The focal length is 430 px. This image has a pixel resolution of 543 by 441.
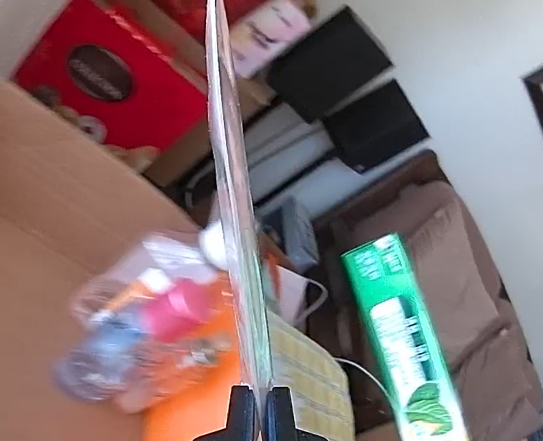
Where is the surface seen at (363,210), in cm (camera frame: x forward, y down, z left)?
(126.8, -3.5, -27.5)

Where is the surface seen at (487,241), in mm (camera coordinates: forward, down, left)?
(1440, 51, -797)

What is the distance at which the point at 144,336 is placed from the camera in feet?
0.686

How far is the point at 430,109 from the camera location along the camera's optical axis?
1138 mm

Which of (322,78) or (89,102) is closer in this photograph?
(89,102)

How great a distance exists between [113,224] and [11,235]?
8.0cm

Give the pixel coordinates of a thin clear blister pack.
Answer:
(232, 178)

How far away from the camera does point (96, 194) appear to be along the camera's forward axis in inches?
11.36

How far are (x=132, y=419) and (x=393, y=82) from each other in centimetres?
93.5

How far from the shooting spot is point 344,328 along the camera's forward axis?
89.3 cm

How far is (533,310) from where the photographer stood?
170.1 centimetres

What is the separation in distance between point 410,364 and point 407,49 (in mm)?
983

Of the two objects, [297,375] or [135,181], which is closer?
[135,181]

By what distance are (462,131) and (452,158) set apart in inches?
3.85

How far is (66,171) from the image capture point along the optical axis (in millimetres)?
274

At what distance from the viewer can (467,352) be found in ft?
4.664

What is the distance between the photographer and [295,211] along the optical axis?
4.030 feet

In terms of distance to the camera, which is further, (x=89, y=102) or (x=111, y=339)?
(x=89, y=102)
